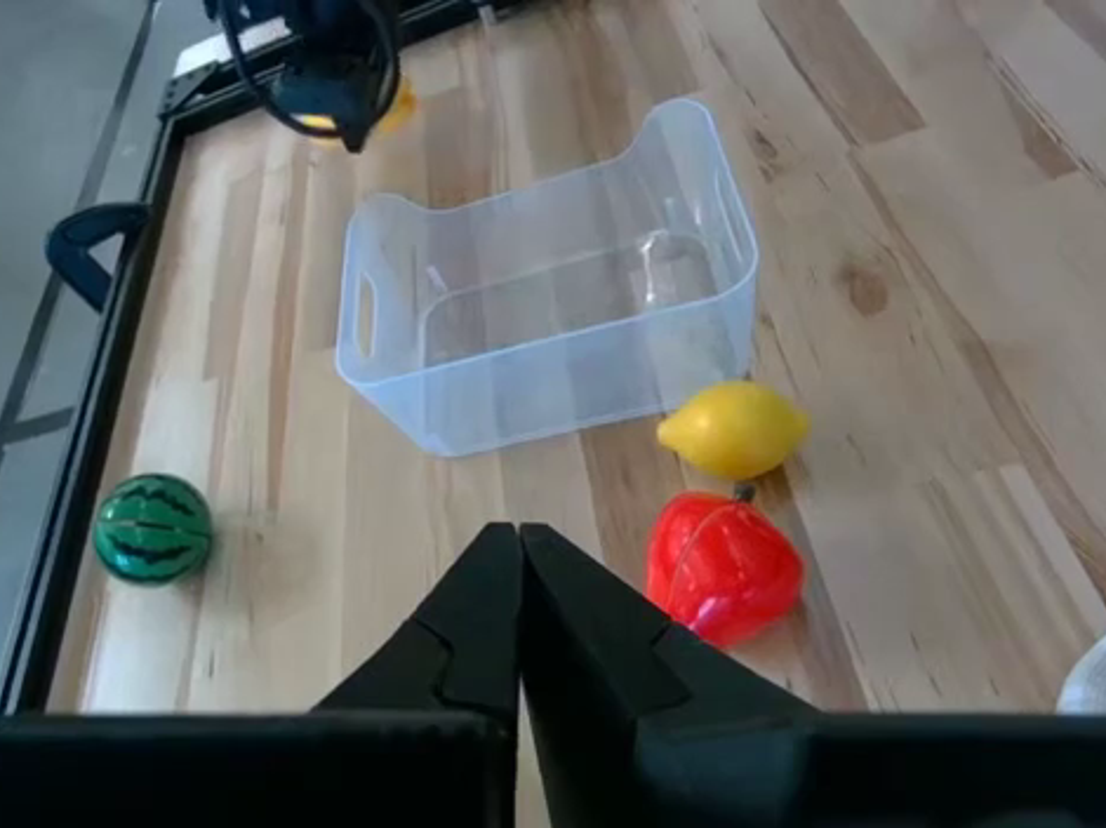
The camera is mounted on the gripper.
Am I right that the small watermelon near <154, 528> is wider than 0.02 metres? Yes
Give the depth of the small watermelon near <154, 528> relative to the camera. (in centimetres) 40.1 centimetres or so.
